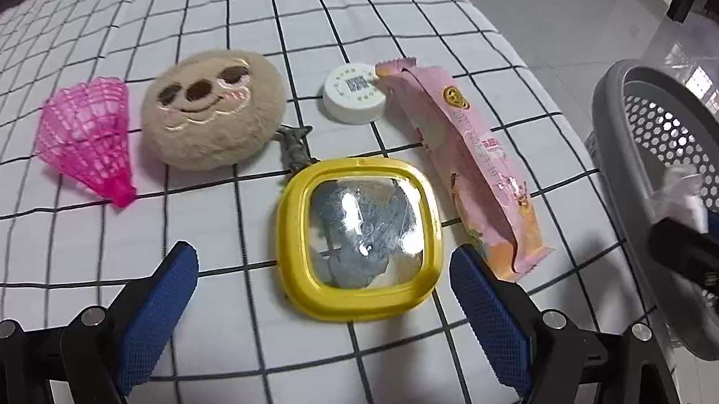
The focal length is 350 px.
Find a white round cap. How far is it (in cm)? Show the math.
Location: (354, 98)
Edges: (323, 93), (384, 93)
Size in the image = 384 - 323 = 61 px
Physical size ≈ 3.4 cm
Depth = focal length · physical size / size in the image = 350 · 3.4 / 61 = 19.5 cm
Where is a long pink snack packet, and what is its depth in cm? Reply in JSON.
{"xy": [493, 201], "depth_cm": 13.8}
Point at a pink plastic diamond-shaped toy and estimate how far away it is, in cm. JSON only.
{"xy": [83, 127], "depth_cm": 15.1}
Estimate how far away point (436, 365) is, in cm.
11.7
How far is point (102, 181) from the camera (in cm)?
15.3
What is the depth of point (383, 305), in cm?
12.0
